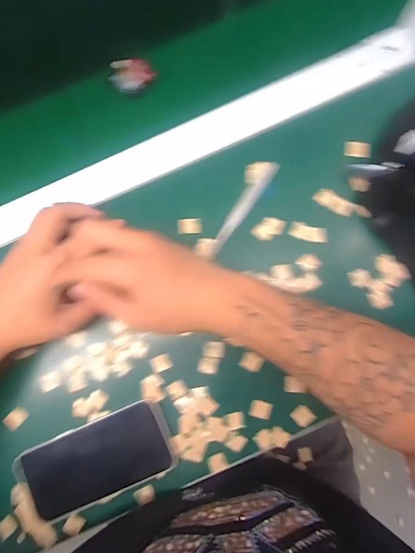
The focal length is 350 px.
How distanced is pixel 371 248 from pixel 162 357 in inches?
9.81

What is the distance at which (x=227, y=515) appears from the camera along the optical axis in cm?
29.6

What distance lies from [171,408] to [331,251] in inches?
9.62

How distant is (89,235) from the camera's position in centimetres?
27.7

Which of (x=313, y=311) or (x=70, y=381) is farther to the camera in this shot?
(x=70, y=381)

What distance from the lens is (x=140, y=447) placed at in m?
0.341

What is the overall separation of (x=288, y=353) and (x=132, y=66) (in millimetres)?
344

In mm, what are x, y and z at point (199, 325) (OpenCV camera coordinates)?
(-6, 39, 276)

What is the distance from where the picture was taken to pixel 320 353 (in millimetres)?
275

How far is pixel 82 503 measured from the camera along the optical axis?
339mm

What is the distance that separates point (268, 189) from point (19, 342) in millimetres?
312

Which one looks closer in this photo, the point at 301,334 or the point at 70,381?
the point at 301,334

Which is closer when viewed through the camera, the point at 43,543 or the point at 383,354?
the point at 383,354

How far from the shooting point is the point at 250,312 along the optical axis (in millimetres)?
277

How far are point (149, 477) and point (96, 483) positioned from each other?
2.08 inches

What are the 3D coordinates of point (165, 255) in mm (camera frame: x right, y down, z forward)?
(-34, -17, 277)

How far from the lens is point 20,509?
1.114 feet

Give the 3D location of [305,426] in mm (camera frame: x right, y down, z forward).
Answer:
(96, 147, 338)

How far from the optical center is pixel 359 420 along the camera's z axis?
0.928 ft

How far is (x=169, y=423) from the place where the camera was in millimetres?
340

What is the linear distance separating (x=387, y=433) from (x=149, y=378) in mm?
216
